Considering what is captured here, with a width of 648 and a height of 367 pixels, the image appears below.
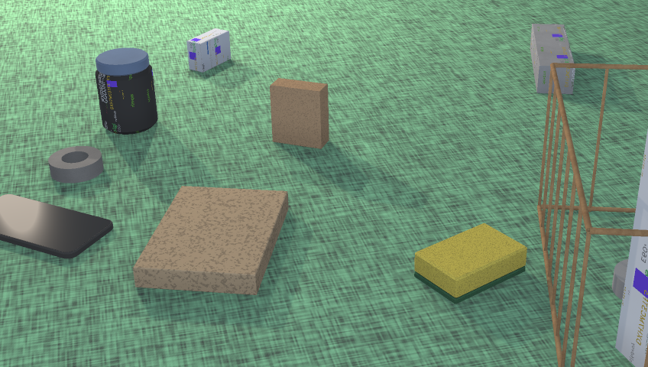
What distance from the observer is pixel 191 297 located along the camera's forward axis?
0.91 metres

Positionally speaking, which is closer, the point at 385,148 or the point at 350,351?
the point at 350,351

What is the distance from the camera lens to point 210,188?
1051 millimetres

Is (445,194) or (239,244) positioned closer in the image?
(239,244)

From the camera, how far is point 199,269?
906 mm

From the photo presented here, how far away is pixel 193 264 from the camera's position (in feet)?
3.00

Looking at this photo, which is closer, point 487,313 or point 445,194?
point 487,313

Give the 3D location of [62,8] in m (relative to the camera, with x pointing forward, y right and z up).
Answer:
(1.740, -0.481, 0.323)

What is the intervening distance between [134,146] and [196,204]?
226 mm

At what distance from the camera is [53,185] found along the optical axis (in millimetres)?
1117

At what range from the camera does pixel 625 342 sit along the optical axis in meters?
0.81

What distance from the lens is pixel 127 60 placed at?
120.8 centimetres

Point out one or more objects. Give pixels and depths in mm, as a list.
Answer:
- box [208, 50]: 1430 mm

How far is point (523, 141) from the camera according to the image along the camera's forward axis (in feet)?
3.92

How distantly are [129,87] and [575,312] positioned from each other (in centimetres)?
63.2

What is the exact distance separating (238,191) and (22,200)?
0.25 metres

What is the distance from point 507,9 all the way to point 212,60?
554 mm

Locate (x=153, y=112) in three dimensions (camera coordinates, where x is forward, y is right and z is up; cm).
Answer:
(124.5, -22.5, 9.3)
